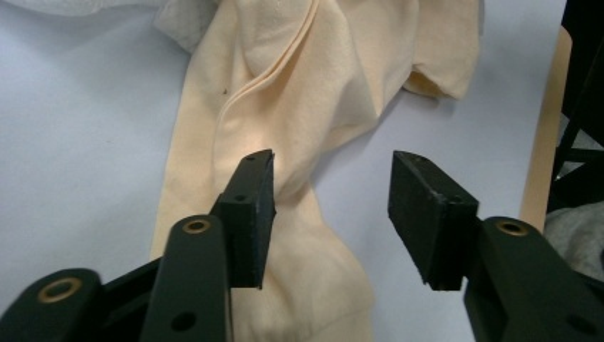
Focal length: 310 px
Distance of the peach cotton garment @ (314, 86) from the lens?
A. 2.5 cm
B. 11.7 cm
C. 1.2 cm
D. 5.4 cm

B

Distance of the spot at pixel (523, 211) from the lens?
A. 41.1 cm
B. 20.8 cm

B

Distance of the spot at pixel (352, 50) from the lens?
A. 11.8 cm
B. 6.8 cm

A

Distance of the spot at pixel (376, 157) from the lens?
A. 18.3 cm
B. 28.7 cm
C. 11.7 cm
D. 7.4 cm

A

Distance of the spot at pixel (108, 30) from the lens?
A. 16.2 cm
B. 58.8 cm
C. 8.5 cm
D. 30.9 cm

A

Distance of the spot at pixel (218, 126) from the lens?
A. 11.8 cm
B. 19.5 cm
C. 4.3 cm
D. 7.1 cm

A

